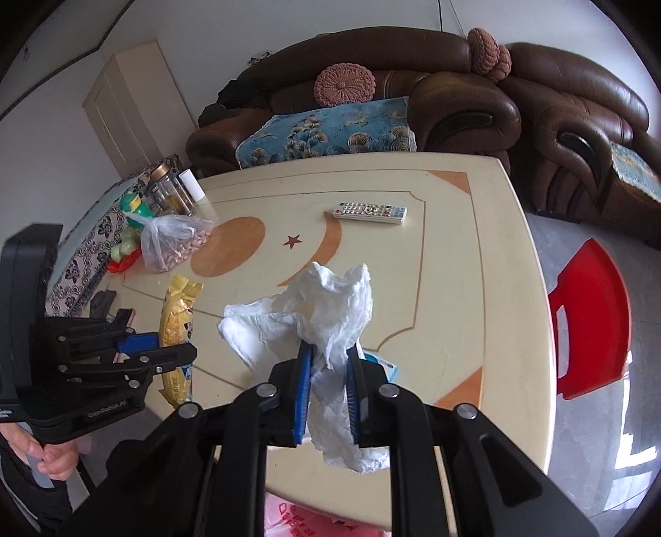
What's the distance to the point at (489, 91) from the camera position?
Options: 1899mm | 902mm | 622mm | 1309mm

622mm

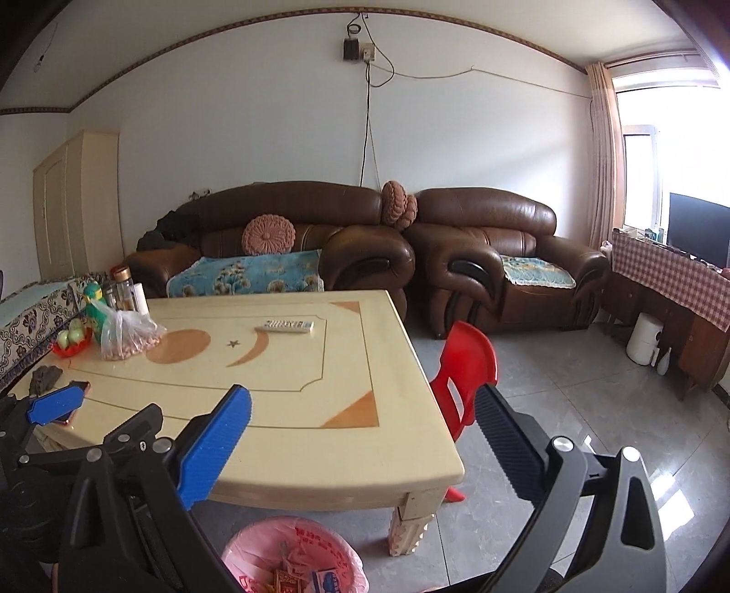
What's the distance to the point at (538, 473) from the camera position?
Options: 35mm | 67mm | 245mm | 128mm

67mm

